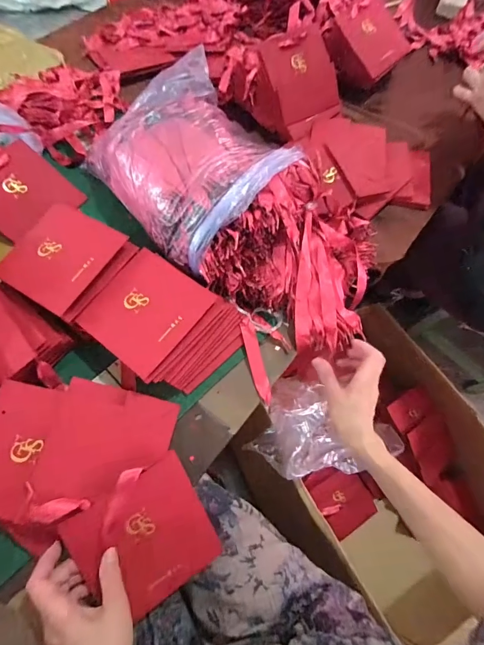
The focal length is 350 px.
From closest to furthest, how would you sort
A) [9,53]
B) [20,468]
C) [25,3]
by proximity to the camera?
[20,468], [9,53], [25,3]

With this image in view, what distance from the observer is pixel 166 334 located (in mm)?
447

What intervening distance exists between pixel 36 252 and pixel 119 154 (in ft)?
0.61

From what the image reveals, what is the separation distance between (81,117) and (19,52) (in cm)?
27.6

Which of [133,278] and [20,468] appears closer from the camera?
[20,468]

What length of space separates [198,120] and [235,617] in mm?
690

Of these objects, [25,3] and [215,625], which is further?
[25,3]

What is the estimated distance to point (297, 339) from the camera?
510mm

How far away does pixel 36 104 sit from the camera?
26.42 inches

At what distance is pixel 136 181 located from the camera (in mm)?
511

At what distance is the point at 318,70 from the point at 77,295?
0.60m

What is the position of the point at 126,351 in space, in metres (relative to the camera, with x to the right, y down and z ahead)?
(-0.143, 0.036, 0.437)

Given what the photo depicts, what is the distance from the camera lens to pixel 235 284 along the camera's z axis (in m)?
0.50

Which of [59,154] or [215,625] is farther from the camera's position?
[59,154]

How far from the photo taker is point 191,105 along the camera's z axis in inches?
22.93

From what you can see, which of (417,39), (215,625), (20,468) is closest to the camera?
(20,468)

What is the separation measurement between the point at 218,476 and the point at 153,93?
824mm

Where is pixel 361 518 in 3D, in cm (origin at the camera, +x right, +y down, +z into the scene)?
(27.8, 45.3, 81.7)

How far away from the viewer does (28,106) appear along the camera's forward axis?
67.1 cm

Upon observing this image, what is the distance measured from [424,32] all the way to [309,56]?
45.6 cm

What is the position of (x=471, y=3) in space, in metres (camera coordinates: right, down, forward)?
(0.586, -0.816, 0.901)

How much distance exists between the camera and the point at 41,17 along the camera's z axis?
1.66m

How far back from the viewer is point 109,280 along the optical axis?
1.572ft
